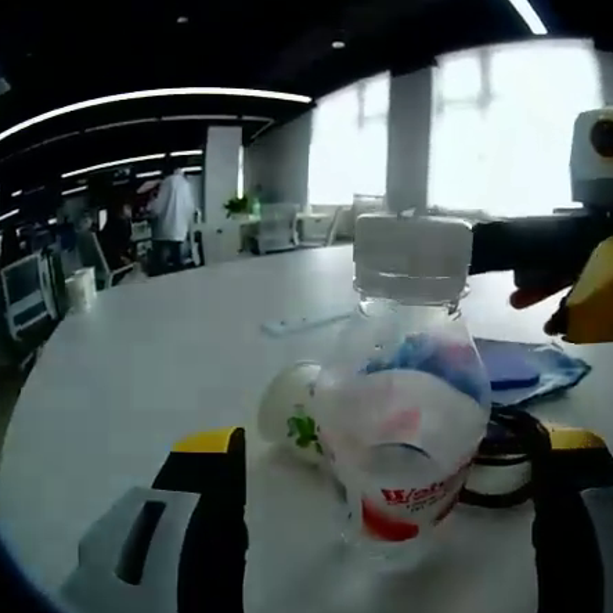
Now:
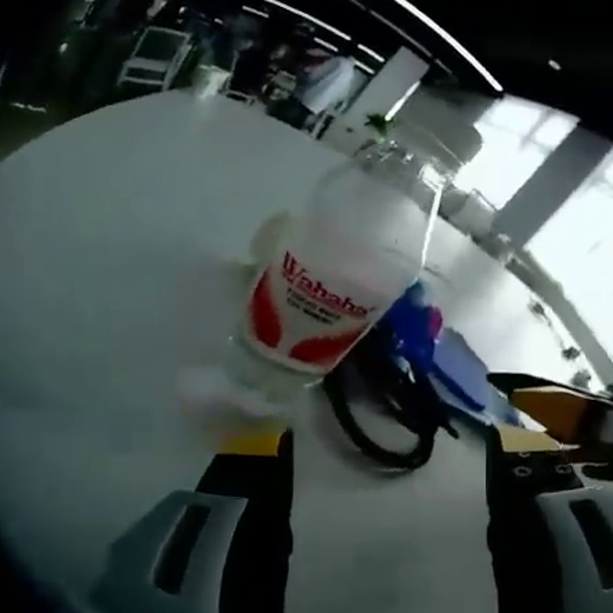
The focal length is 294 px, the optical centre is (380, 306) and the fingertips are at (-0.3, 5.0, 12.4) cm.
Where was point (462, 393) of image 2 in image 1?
[519, 383]
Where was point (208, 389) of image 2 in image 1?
[362, 584]
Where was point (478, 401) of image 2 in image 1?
[531, 377]
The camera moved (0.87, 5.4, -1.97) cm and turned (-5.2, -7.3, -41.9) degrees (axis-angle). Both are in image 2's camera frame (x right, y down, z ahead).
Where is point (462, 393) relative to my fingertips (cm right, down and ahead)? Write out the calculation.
Same point in image 1: (519, 383)
Lens distortion: too large to triangulate
Depth by eye: about 29.6 cm
Right of the camera: about 8.8 cm
Down from the camera: about 9.3 cm
From the fingertips = (right, down, depth) - fingertips = (8.8, 9.3, 29.6) - (-0.3, 5.0, 12.4) = (9.1, 4.3, 17.2) cm
Would closing now pinch that exact spot? no
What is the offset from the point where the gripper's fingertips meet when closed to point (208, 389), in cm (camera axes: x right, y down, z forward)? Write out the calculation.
Same point in image 1: (362, 584)
Lens distortion: too large to triangulate
Depth by eye: about 14.3 cm
Right of the camera: about -9.9 cm
Down from the camera: about 4.8 cm
From the fingertips = (right, down, depth) - fingertips = (-9.9, 4.8, 14.3) - (-0.3, 5.0, 12.4) = (-9.6, -0.2, 1.9) cm
Would closing now pinch that exact spot? no
